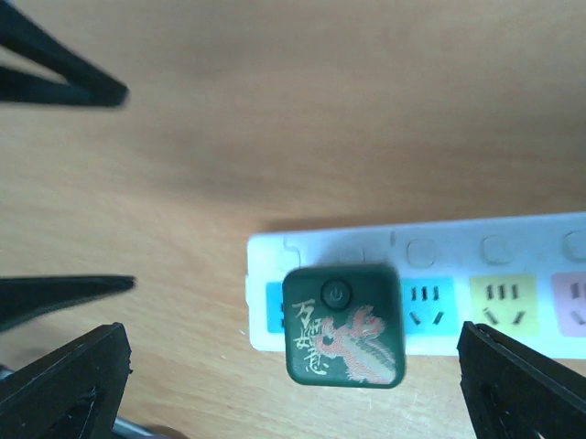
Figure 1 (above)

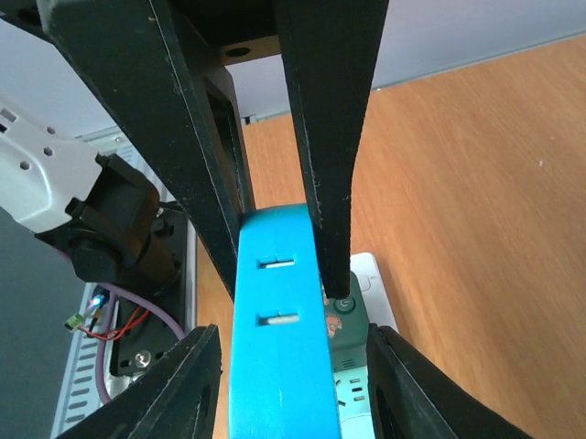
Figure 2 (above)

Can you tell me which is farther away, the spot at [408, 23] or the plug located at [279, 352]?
The spot at [408, 23].
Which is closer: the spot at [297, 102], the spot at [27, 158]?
The spot at [297, 102].
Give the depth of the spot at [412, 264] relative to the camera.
348mm.
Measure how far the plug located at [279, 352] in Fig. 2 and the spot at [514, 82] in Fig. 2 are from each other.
547mm.
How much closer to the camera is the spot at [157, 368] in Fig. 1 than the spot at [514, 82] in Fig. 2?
178mm.
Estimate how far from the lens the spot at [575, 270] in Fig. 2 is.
312mm.
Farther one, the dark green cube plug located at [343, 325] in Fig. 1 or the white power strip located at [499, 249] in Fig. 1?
The white power strip.
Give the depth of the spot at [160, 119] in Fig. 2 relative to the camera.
67mm.
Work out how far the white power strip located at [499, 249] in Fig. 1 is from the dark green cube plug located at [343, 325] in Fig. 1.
107mm.
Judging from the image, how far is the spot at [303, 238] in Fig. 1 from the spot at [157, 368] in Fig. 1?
170mm.
